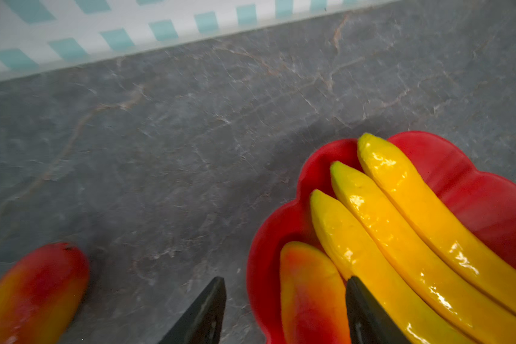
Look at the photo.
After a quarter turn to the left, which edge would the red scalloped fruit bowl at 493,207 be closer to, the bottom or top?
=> Top.
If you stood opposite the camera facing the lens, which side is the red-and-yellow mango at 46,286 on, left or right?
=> Right.
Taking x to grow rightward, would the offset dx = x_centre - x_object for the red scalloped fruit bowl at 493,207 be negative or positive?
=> Negative.
